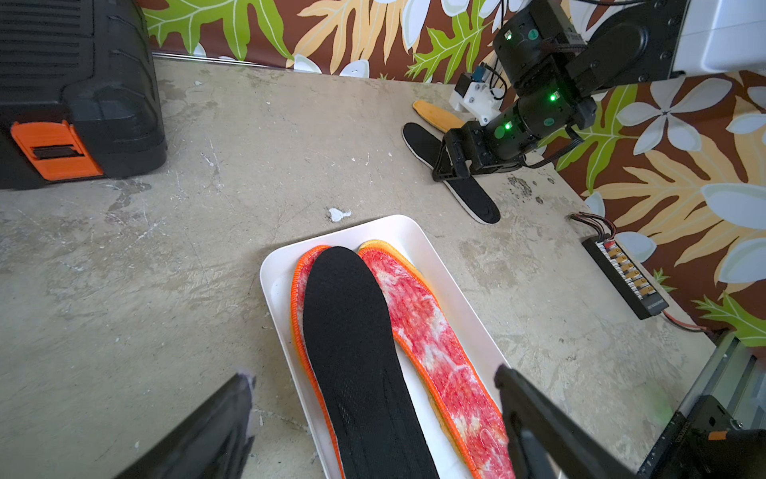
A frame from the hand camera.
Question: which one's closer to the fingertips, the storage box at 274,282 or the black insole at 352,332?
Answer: The black insole

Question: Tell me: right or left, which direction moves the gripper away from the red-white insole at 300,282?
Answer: Right

